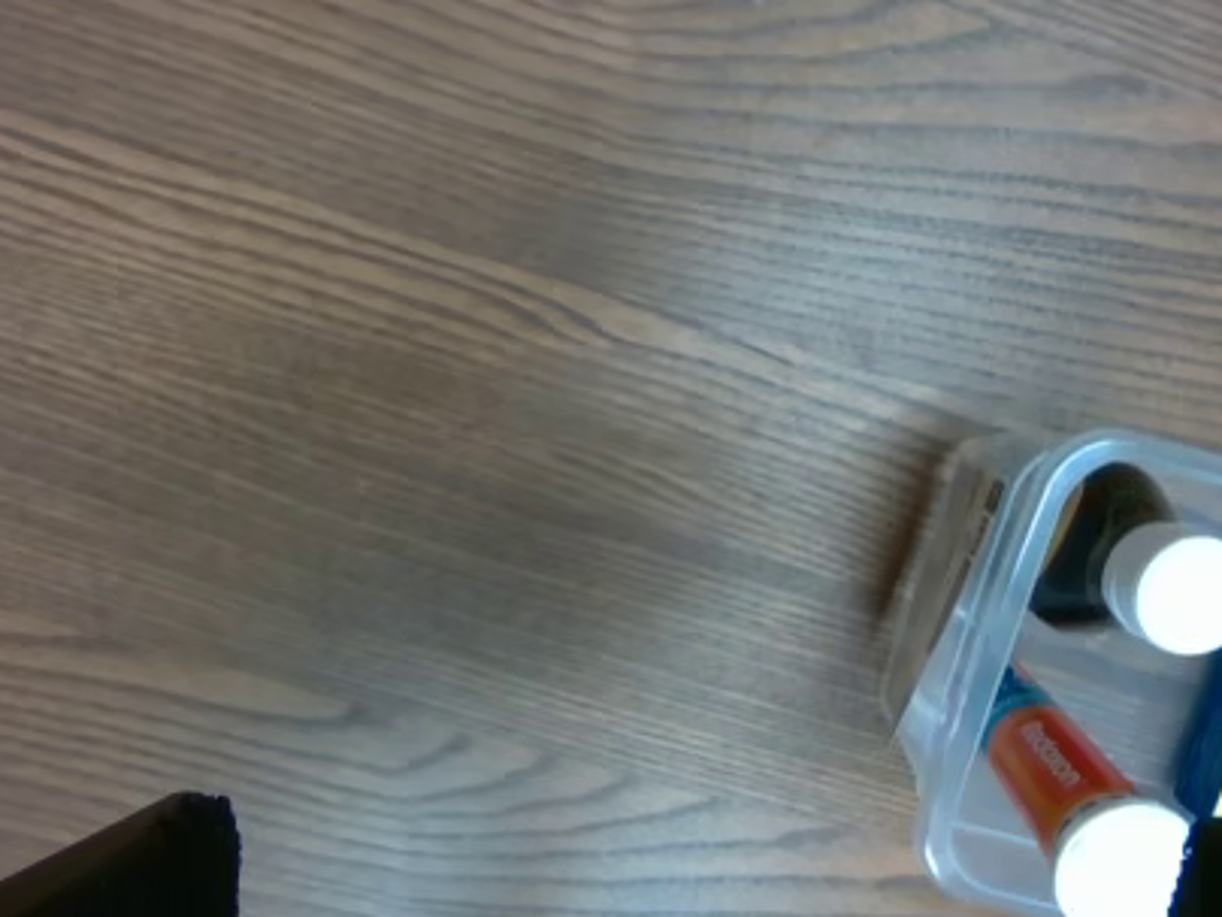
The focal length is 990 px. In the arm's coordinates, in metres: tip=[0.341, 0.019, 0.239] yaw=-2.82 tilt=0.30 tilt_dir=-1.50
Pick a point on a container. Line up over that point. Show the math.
Container: at (963, 627)
Spot straight below the gripper: (644, 487)
Gap right in the picture ~ 0.086 m
Gap up in the picture ~ -0.027 m
Picture right, in the arm's axes = (cos(yaw), sin(yaw)) = (cos(-2.82), sin(-2.82)) = (-0.949, -0.316)
Picture up, in the arm's axes = (-sin(yaw), cos(yaw)) = (0.316, -0.949)
Move = gap right * picture right + gap up * picture up = 0.086 * (-0.949, -0.316) + (-0.027) * (0.316, -0.949) = (-0.090, -0.002) m
Goal = tip + move = (0.341, 0.019) + (-0.090, -0.002) = (0.251, 0.017) m
Length of the move = sqrt((-0.090)**2 + (-0.002)**2) = 0.090 m
Lined up before moving (within 0.02 m)? 0.090 >= 0.02, so no
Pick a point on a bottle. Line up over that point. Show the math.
Bottle: at (1138, 573)
Spot straight below the gripper: (644, 487)
Gap right in the picture ~ 0.117 m
Gap up in the picture ~ -0.005 m
Picture right, in the arm's axes = (cos(yaw), sin(yaw)) = (cos(-2.82), sin(-2.82)) = (-0.949, -0.316)
Picture up, in the arm's axes = (-sin(yaw), cos(yaw)) = (0.316, -0.949)
Move = gap right * picture right + gap up * picture up = 0.117 * (-0.949, -0.316) + (-0.005) * (0.316, -0.949) = (-0.113, -0.032) m
Goal = tip + move = (0.341, 0.019) + (-0.113, -0.032) = (0.228, -0.013) m
Length of the move = sqrt((-0.113)**2 + (-0.032)**2) = 0.117 m
Lined up before moving (within 0.02 m)? 0.117 >= 0.02, so no
